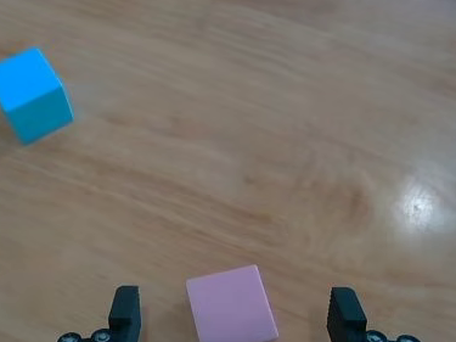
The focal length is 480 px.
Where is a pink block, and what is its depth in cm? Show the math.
Pixel: (230, 306)
Edge pixels: (194, 322), (269, 305)
Span in pixels = sqrt((269 - 194)**2 + (322 - 305)**2) = 77 px
Real span ~ 3.0 cm
Distance from the camera = focal length * real span / span in pixels = 480 * 3.0 / 77 = 18.7 cm
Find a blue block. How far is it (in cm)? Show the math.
Pixel: (28, 89)
Edge pixels: (10, 57), (51, 132)
Span in pixels = sqrt((51 - 10)**2 + (132 - 57)**2) = 85 px
Real span ~ 4.2 cm
Distance from the camera = focal length * real span / span in pixels = 480 * 4.2 / 85 = 23.7 cm
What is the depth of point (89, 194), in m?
0.240
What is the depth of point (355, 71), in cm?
28.2
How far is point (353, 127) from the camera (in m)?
0.264
